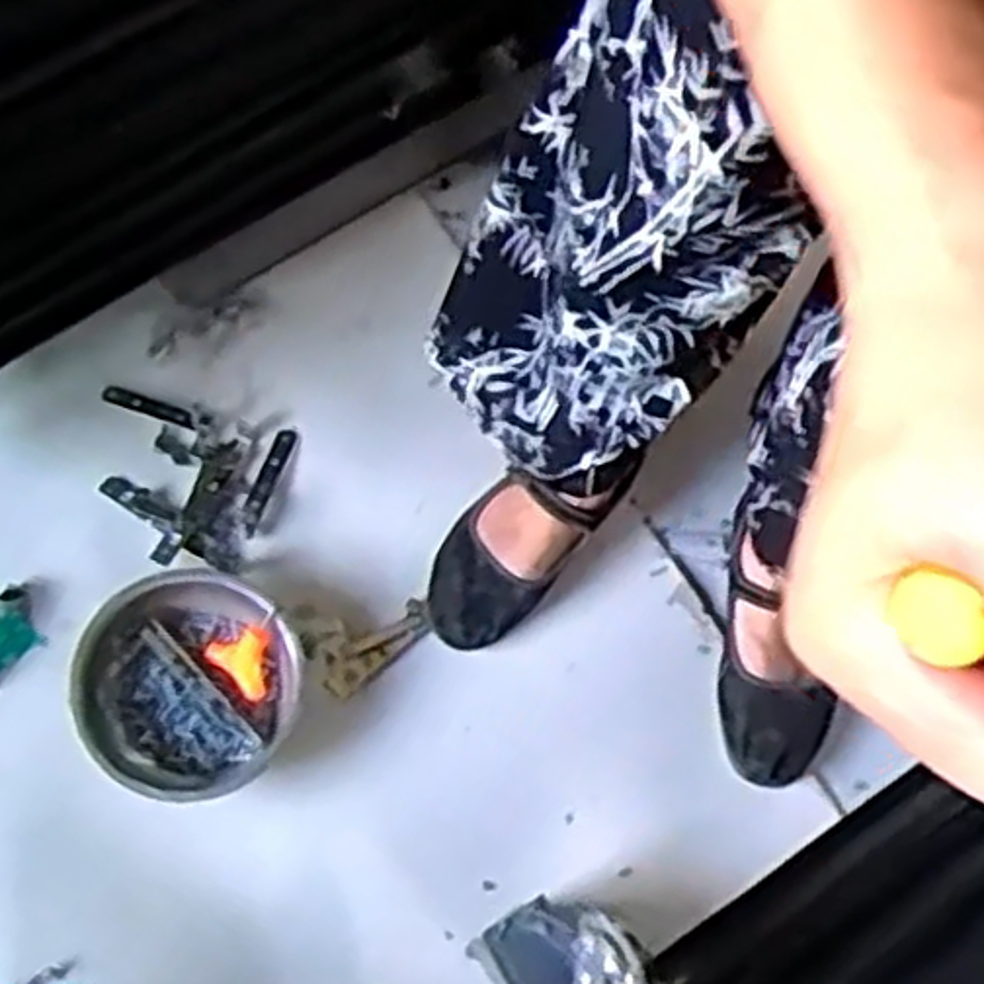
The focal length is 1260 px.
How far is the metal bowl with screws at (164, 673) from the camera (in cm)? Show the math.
Edges: (69, 682), (304, 682)
Actual size ≈ 18.9 cm
Size in the image = 304 - 69 = 235 px
Depth = focal length * actual size / size in the image = 1260 * 18.9 / 235 = 101.3 cm
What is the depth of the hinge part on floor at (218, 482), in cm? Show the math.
Edges: (101, 394), (298, 443)
Actual size ≈ 18.1 cm
Size in the image = sqrt((298 - 101)^2 + (443 - 394)^2) = 203 px
Depth = focal length * actual size / size in the image = 1260 * 18.1 / 203 = 112.3 cm
